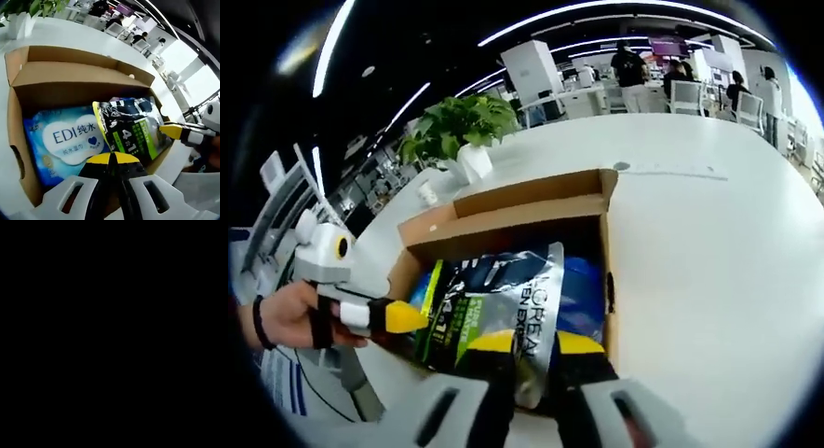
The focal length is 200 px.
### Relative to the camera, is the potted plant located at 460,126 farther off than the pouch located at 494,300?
Yes

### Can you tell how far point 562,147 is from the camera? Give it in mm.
562 mm

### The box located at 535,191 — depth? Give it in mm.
333 mm

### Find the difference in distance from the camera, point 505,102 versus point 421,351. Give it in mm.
369 mm

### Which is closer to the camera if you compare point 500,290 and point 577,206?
Point 500,290

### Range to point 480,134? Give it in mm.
486 mm

